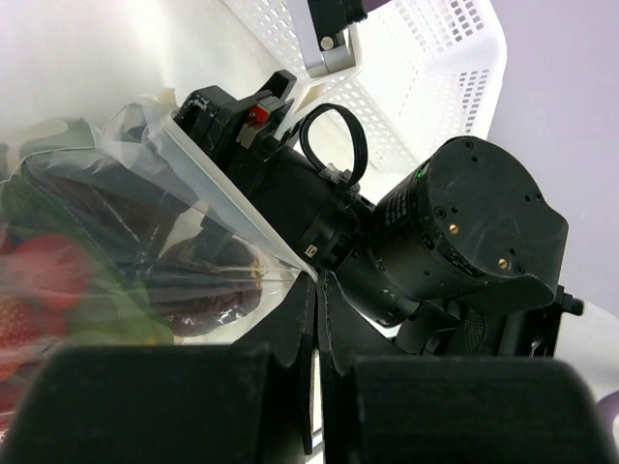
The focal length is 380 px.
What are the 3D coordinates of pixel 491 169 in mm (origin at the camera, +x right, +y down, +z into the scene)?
(68, -24, 145)

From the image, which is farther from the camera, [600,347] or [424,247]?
[600,347]

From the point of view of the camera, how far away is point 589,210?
0.549m

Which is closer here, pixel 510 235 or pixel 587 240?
pixel 510 235

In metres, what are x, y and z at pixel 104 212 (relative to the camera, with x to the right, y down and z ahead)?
(-0.111, -0.011, 0.198)

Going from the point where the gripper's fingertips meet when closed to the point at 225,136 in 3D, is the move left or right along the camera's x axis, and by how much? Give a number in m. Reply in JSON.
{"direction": "left", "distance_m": 0.037}

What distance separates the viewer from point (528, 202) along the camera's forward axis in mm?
144

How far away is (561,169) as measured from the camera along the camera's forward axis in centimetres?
56.5

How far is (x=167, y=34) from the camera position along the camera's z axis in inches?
12.13

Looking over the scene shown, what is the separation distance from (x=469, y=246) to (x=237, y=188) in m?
0.103

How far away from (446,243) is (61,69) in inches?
11.11

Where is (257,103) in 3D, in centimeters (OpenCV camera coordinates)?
(-2.5, -5.7, 16.7)

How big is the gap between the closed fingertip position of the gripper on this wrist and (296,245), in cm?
3.6

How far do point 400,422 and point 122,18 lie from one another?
1.141 ft

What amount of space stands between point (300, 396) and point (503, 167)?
129 millimetres

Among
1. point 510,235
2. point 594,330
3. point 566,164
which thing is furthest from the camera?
point 566,164

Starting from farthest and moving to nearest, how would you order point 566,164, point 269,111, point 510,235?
point 566,164 → point 269,111 → point 510,235

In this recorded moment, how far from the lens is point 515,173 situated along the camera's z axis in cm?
14.7

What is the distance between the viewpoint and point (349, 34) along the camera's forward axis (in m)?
0.155

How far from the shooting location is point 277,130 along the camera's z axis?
0.177 meters

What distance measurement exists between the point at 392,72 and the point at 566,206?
0.338m

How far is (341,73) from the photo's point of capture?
0.162 m

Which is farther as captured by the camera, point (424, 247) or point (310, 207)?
point (310, 207)

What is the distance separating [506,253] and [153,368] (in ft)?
0.428

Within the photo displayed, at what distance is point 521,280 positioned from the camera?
13.7 centimetres

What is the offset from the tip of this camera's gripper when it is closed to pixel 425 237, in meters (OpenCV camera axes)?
(0.040, -0.017, -0.011)

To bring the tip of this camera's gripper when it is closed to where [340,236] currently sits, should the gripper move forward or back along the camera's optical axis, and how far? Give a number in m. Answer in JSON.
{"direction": "forward", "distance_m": 0.036}
